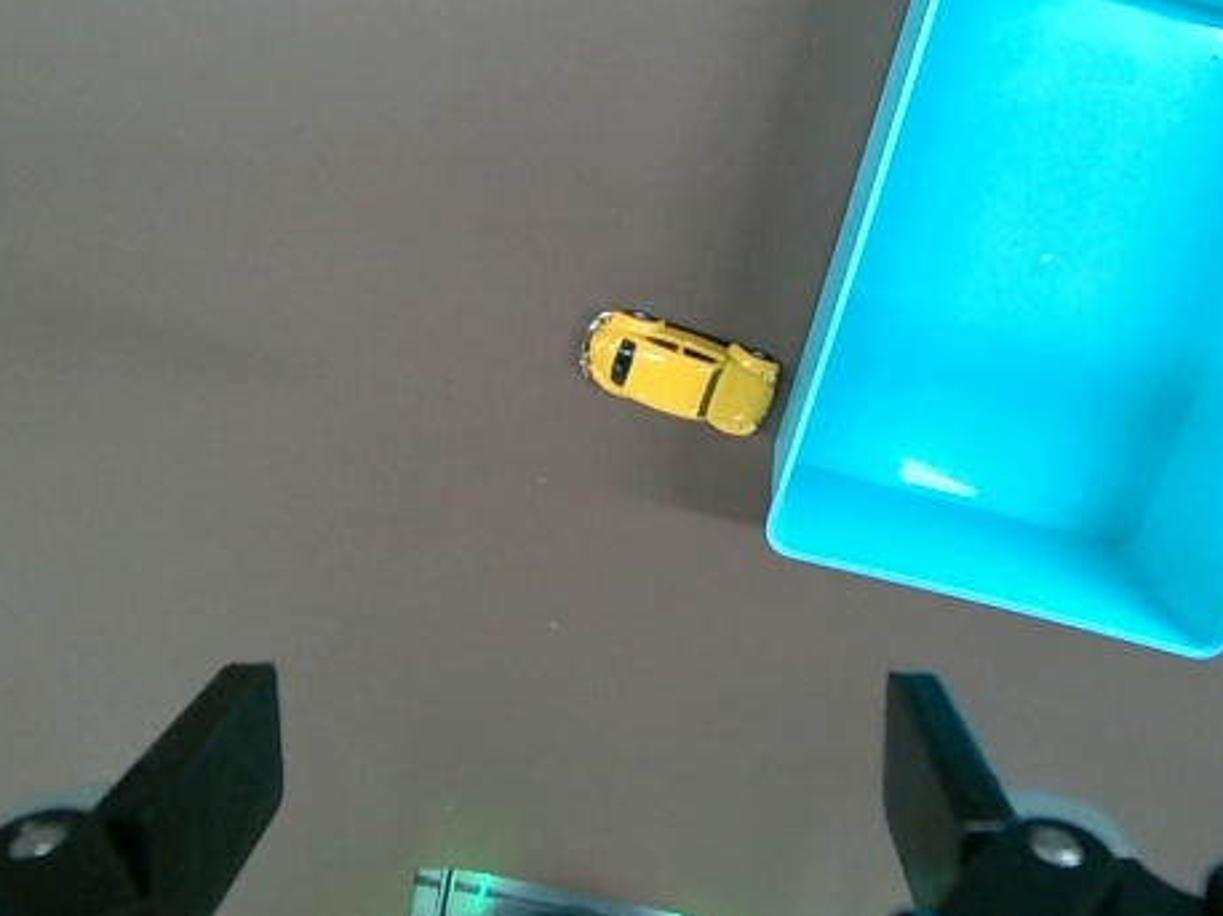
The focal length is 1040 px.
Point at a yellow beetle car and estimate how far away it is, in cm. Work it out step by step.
Pixel: (650, 361)
Endpoints: (584, 338), (769, 400)
Apparent span = √((769 - 584)² + (400 - 338)²) = 195 px
Real span ≈ 10.7 cm
Distance from the camera = focal length × real span / apparent span = 1040 × 10.7 / 195 = 57.1 cm
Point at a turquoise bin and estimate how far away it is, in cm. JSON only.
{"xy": [1162, 148], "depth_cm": 54.6}
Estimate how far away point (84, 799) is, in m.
0.677
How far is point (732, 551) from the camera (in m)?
0.617
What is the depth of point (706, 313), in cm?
58.1
